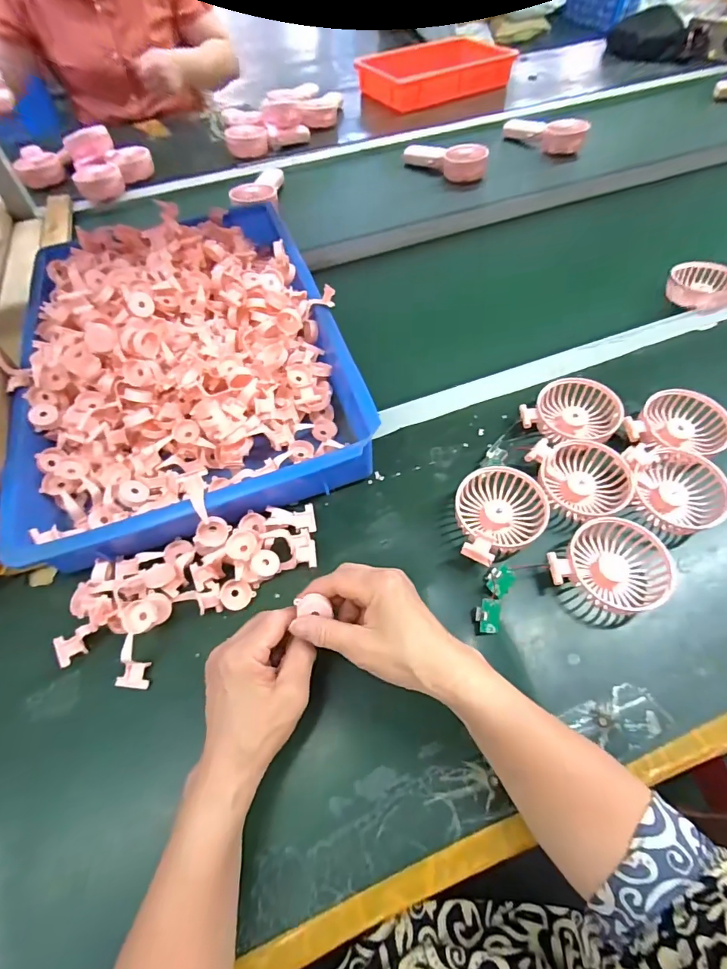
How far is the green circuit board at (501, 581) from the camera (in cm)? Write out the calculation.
Edges: (509, 567), (490, 595)
Real span ≈ 3.3 cm
Span in pixels = √((509 - 490)² + (595 - 567)²) = 34 px
Focal length ≈ 440 px
Depth = focal length · real span / span in pixels = 440 · 3.3 / 34 = 42.7 cm
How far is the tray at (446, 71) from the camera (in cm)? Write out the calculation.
Edges: (359, 91), (517, 56)
Real span ≈ 41.7 cm
Span in pixels = √((517 - 359)² + (91 - 56)²) = 162 px
Depth = focal length · real span / span in pixels = 440 · 41.7 / 162 = 113.3 cm
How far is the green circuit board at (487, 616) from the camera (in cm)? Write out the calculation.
Edges: (487, 598), (487, 634)
Real span ≈ 3.4 cm
Span in pixels = 634 - 598 = 36 px
Depth = focal length · real span / span in pixels = 440 · 3.4 / 36 = 41.6 cm
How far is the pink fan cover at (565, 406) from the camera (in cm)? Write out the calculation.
Edges: (519, 409), (624, 410)
Real span ≈ 12.2 cm
Span in pixels = √((624 - 519)² + (410 - 409)²) = 105 px
Depth = focal length · real span / span in pixels = 440 · 12.2 / 105 = 51.1 cm
